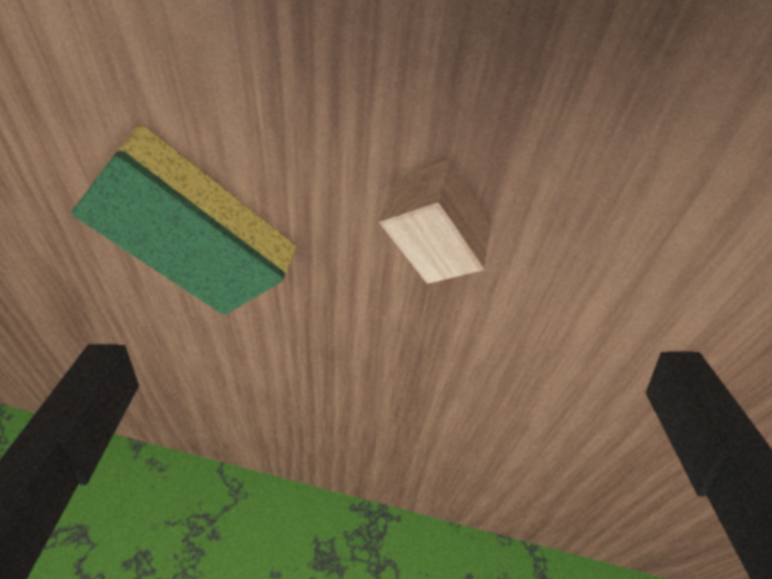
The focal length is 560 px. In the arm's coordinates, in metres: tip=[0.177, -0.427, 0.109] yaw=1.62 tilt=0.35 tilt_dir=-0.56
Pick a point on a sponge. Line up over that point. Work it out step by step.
Sponge: pixel (183, 225)
Going straight down, the gripper lands at: (472, 47)
Offset right in the picture ~ -0.126 m
Offset up in the picture ~ -0.089 m
Picture right, in the arm's axes = (cos(yaw), sin(yaw)) = (cos(1.62), sin(1.62)) = (-0.049, 0.999)
Picture up, in the arm's axes = (-sin(yaw), cos(yaw)) = (-0.999, -0.049)
Move = offset right * picture right + offset up * picture up = -0.126 * (-0.049, 0.999) + (-0.089) * (-0.999, -0.049) = (0.095, -0.122) m
New position = tip + move = (0.177, -0.427) + (0.095, -0.122) = (0.272, -0.549) m
Length of the move = sqrt(0.095**2 + (-0.122)**2) = 0.155 m
Already lined up (within 0.02 m)? 0.155 >= 0.02, so no
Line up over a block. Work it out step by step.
Block: pixel (436, 223)
Going straight down, the gripper lands at: (472, 47)
Offset right in the picture ~ -0.004 m
Offset up in the picture ~ -0.058 m
Picture right, in the arm's axes = (cos(yaw), sin(yaw)) = (cos(1.62), sin(1.62)) = (-0.049, 0.999)
Picture up, in the arm's axes = (-sin(yaw), cos(yaw)) = (-0.999, -0.049)
Move = offset right * picture right + offset up * picture up = -0.004 * (-0.049, 0.999) + (-0.058) * (-0.999, -0.049) = (0.058, -0.001) m
New position = tip + move = (0.177, -0.427) + (0.058, -0.001) = (0.235, -0.428) m
Length of the move = sqrt(0.058**2 + (-0.001)**2) = 0.058 m
Already lined up (within 0.02 m)? 0.058 >= 0.02, so no
